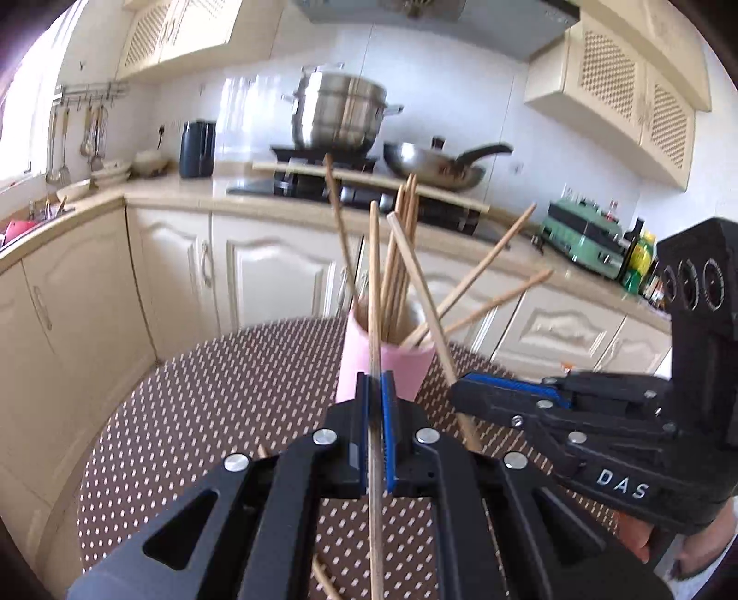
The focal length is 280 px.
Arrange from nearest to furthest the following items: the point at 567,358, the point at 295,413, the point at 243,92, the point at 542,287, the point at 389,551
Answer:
the point at 389,551
the point at 295,413
the point at 542,287
the point at 567,358
the point at 243,92

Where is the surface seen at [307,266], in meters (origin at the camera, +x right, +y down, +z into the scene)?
(-0.138, -0.092, 0.598)

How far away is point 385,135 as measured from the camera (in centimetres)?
88.1

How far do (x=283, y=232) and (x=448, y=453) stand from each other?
1.883 ft

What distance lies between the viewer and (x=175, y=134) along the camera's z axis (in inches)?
35.95

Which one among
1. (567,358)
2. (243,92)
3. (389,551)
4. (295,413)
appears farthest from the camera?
(243,92)

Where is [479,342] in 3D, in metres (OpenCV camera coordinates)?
(0.256, 0.079, 0.633)

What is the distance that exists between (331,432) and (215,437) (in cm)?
18.5

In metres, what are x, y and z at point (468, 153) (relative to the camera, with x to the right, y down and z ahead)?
(0.197, -0.314, 0.488)

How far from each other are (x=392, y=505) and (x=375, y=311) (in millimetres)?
152

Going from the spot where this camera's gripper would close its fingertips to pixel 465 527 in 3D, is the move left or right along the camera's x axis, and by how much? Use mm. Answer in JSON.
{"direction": "right", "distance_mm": 18}

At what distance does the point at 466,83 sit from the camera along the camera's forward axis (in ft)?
2.384

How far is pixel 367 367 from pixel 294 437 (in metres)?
0.093

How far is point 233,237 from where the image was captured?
581mm

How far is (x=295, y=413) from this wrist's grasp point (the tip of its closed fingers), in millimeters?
138

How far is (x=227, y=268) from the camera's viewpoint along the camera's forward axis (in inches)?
24.66

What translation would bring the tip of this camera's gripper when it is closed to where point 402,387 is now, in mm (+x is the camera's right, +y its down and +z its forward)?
(22, 22, 68)

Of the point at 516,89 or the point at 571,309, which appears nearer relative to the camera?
the point at 571,309

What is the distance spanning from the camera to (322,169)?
23.35 inches

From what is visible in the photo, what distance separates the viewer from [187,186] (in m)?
0.635

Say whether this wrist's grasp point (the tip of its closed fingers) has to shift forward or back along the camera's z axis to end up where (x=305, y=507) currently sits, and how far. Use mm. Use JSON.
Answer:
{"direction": "back", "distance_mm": 86}

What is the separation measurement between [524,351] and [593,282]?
26.0 cm

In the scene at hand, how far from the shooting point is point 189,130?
2.133 ft

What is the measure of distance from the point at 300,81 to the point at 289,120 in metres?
0.387

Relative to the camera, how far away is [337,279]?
0.600 m

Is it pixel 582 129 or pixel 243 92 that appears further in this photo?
pixel 243 92
